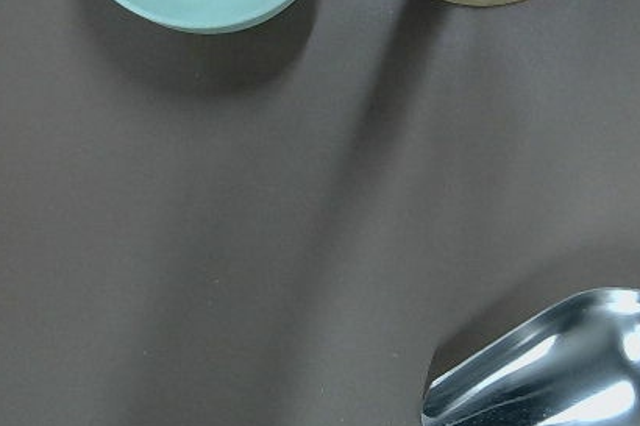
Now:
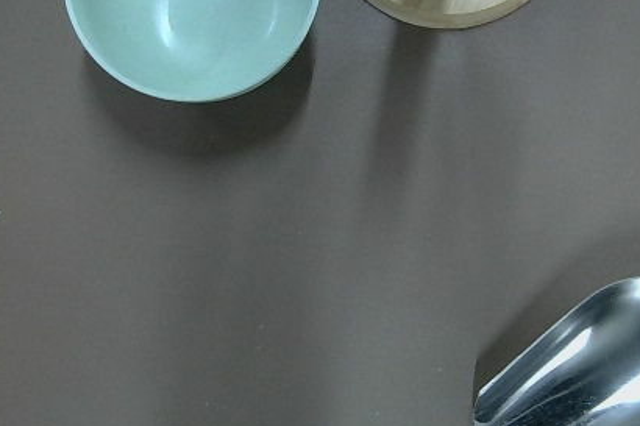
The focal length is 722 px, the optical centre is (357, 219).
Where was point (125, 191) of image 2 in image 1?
[97, 116]
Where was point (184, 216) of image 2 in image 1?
[155, 153]
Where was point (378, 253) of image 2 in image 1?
[350, 224]
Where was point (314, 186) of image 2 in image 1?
[295, 144]
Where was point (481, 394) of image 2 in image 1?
[432, 386]
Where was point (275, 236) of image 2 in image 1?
[246, 189]
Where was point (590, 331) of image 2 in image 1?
[556, 339]
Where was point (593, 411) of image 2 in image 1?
[546, 423]
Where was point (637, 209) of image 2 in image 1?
[626, 222]
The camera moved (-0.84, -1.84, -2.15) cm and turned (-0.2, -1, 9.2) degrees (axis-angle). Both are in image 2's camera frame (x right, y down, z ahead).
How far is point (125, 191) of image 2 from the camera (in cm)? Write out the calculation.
Match in image 1: (97, 116)
Lens distortion: small
Corrected for the turn = (97, 116) rotated by (0.2, 1, -9.2) degrees = (98, 156)
Parallax in y = 156 - 191 = -35 px
Pixels from centre = 156 - 219 = -63 px
Depth = (focal length * move down - pixels from centre * move ahead) / parallax = (722 * (-1.84) - (-63) * (-2.15)) / (-35) = (-1328.48 - 135.45) / (-35) = -1463.93 / (-35) = 41.8 cm
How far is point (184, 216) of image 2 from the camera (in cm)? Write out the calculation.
Match in image 1: (155, 153)
Lens distortion: small
Corrected for the turn = (155, 153) rotated by (0.2, 1, -9.2) degrees = (160, 183)
Parallax in y = 183 - 216 = -33 px
Pixels from centre = 183 - 219 = -36 px
Depth = (focal length * move down - pixels from centre * move ahead) / parallax = (722 * (-1.84) - (-36) * (-2.15)) / (-33) = (-1328.48 - 77.4) / (-33) = -1405.88 / (-33) = 42.6 cm
